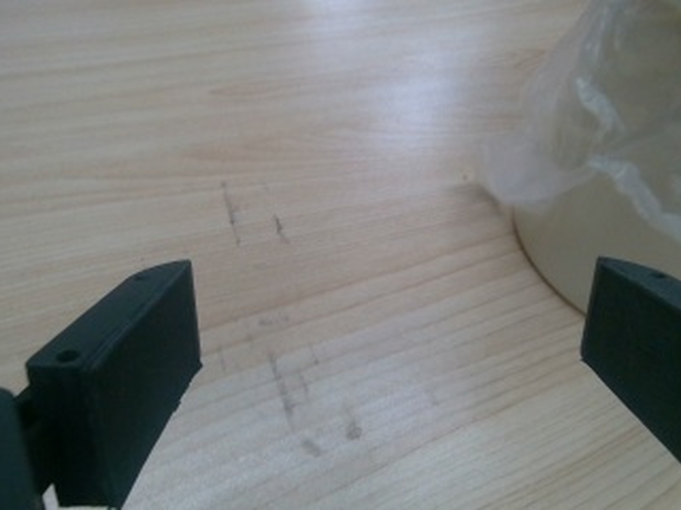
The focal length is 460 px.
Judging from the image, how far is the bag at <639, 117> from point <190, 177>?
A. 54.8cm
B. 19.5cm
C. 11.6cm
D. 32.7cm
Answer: B
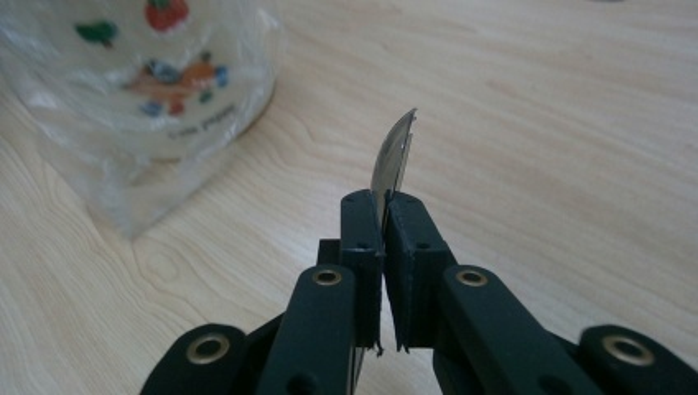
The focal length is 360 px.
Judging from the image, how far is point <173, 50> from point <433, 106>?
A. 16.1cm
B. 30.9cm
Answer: A
